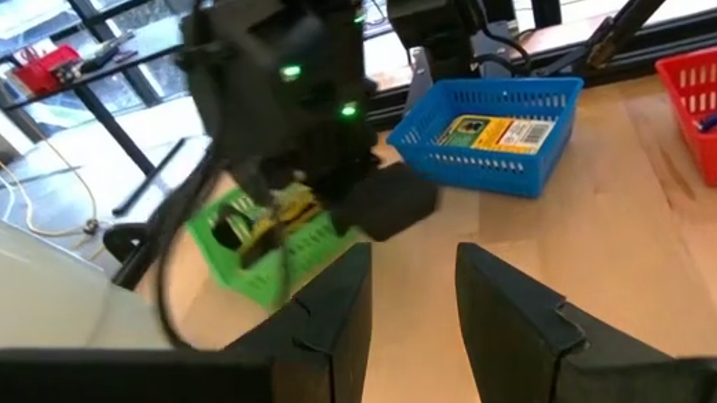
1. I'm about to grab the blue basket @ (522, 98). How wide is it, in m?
0.154 m
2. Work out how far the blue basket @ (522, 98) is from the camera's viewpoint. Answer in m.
0.435 m
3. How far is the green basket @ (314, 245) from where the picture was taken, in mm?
407 mm
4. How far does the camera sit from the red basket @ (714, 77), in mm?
364 mm
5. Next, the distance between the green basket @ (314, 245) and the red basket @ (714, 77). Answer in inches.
14.5 in
